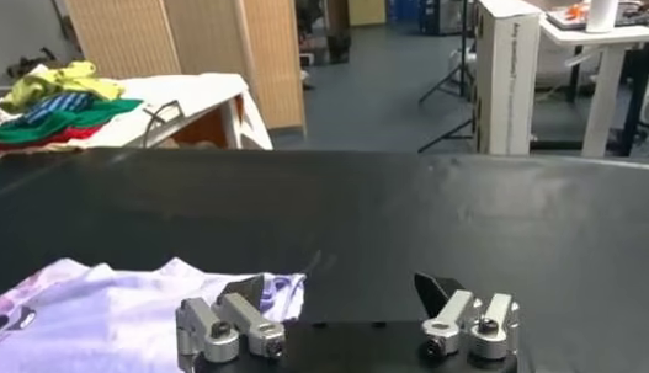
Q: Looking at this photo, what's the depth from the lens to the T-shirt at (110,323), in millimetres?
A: 333 millimetres
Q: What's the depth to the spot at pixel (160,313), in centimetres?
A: 34.2 centimetres
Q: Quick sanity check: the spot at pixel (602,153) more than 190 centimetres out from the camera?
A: Nope
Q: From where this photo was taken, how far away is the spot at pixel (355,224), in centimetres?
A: 45.2 centimetres
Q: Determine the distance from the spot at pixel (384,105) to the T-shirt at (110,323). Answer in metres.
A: 3.128 metres
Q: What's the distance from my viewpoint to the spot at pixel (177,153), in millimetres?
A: 709 millimetres
